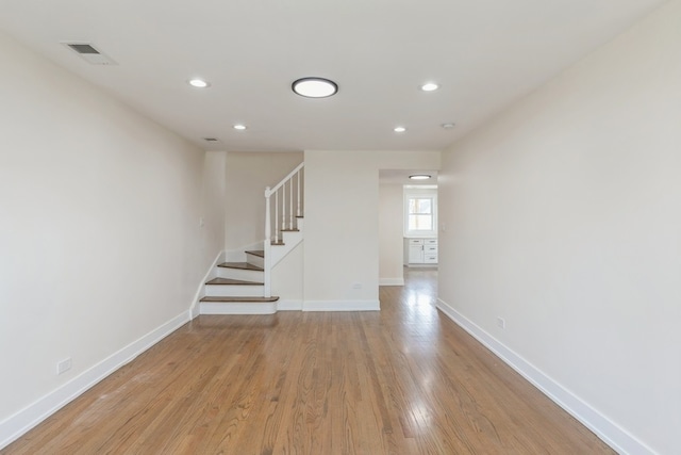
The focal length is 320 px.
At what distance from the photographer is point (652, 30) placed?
1691mm

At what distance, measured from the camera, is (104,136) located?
2.74 m

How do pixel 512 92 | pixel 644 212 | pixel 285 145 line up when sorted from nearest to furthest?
pixel 644 212, pixel 512 92, pixel 285 145

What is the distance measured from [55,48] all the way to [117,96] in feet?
2.55

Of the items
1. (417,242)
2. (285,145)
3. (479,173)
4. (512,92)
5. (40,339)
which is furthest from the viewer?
(417,242)

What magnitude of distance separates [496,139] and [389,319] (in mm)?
2623

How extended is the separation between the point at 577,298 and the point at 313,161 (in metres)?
3.63

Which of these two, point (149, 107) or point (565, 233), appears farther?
point (149, 107)

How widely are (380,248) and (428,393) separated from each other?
474cm

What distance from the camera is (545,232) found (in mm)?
2510

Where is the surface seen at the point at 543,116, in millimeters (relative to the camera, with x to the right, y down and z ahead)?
(1589, -867, 2539)

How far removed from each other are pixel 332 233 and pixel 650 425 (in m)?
3.76

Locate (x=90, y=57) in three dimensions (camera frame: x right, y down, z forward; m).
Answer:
(-1.64, -1.12, 2.13)

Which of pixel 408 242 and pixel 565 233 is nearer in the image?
pixel 565 233

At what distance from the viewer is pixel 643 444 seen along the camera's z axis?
1704mm

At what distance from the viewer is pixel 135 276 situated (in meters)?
3.18

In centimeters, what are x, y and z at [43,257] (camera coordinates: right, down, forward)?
(-197, 20, 214)

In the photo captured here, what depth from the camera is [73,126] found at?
2400mm

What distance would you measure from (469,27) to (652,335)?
1.90 meters

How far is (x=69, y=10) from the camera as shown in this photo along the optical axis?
1.67 m

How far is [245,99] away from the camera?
2.85 metres

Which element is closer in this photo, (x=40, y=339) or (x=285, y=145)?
(x=40, y=339)

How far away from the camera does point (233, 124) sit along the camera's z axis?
3.54 m
